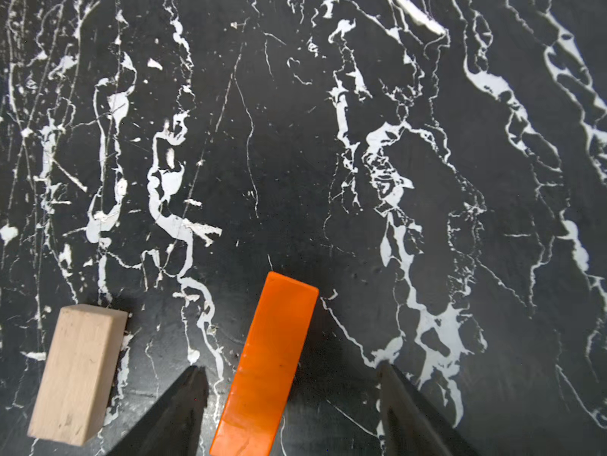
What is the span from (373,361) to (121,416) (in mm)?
145

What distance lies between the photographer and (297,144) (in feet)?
0.54

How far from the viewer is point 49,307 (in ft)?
0.47

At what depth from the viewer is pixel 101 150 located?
0.16 meters

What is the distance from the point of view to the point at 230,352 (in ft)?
0.47

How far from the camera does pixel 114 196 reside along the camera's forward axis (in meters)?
0.15

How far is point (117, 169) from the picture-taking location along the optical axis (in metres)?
0.16

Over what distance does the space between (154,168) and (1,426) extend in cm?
16.0

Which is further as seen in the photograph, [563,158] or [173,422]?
[563,158]

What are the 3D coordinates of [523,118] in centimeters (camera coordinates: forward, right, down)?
(17.1, 14.1, -6.5)

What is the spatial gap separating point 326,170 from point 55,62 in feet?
0.64

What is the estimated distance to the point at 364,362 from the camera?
0.476 feet

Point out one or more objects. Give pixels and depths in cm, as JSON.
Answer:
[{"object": "plain-wood block", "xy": [77, 375], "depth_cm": 12.6}]

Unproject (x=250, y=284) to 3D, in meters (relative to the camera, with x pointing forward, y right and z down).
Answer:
(0.150, -0.032, 0.031)

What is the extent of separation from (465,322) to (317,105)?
0.15 meters

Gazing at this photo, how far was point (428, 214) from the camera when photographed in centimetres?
16.0

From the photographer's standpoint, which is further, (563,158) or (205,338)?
(563,158)

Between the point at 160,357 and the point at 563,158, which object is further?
the point at 563,158
